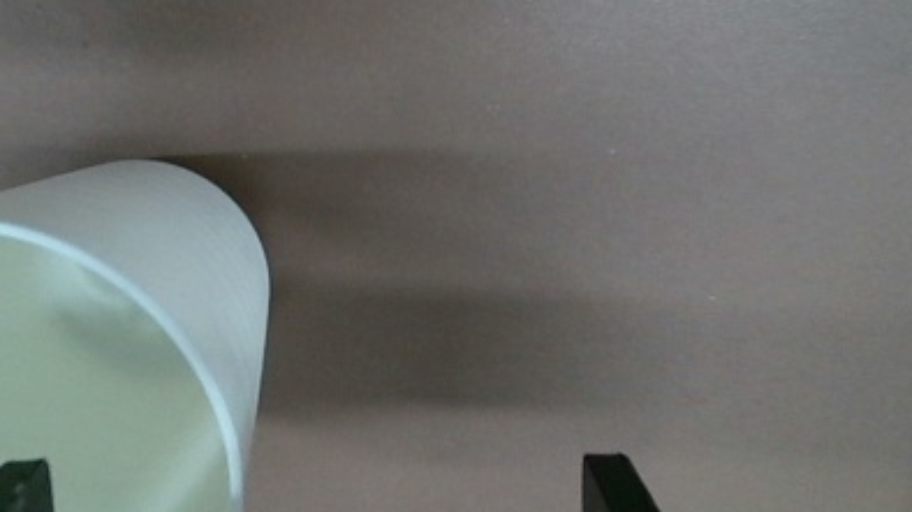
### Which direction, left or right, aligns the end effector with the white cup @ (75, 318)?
Left

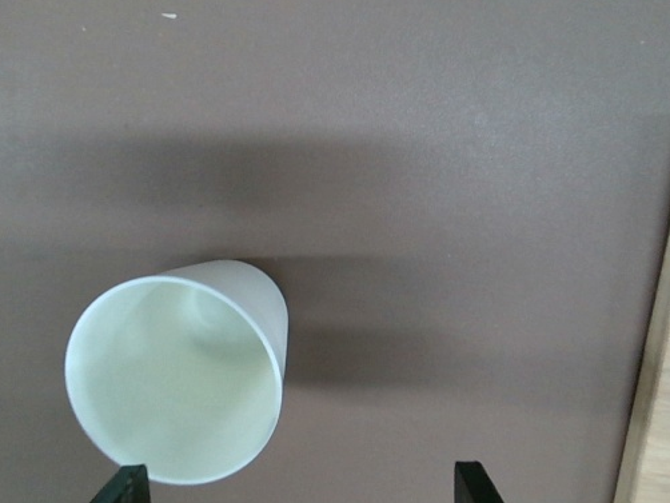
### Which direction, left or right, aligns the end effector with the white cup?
Left

